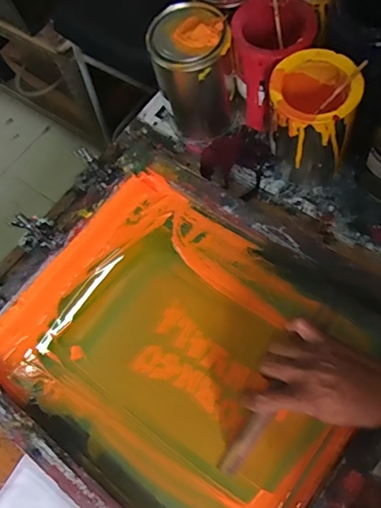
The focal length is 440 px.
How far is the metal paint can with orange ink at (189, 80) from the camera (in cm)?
62.6
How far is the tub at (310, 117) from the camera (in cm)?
58.7
